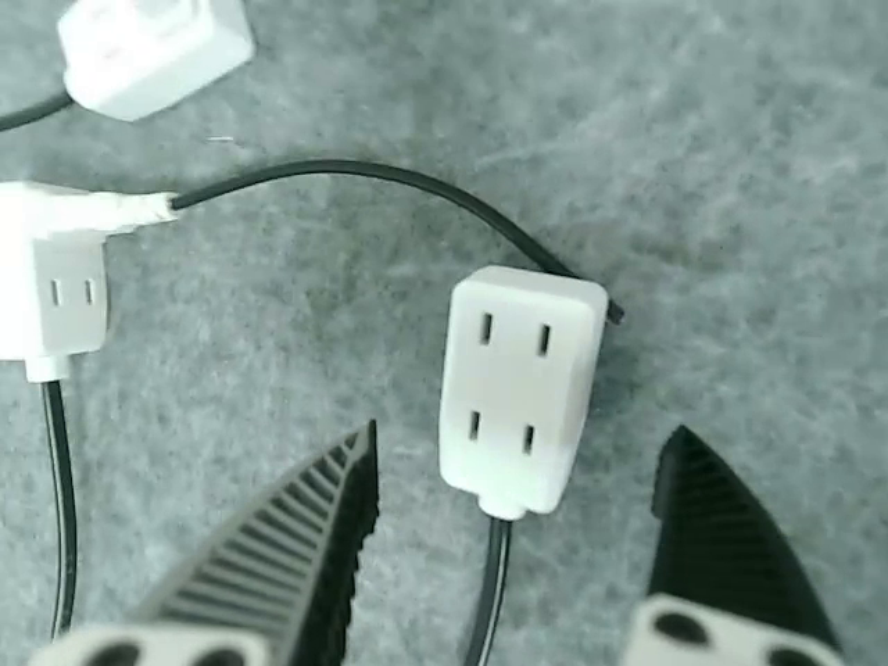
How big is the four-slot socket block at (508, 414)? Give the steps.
True size ~ 5.4 cm
Edge pixels: (490, 515), (534, 272)
Size in pixels = sqrt((534 - 490)**2 + (515 - 272)**2) = 247 px
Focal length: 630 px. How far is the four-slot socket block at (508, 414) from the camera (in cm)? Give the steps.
Distance = focal length * true size / size in pixels = 630 * 5.4 / 247 = 13.8 cm
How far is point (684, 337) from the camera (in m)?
0.136
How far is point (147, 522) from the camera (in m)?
0.186
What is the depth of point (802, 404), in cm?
13.2
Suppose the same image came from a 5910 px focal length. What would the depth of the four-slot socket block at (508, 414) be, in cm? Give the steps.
Distance = focal length * true size / size in pixels = 5910 * 5.4 / 247 = 129.2 cm
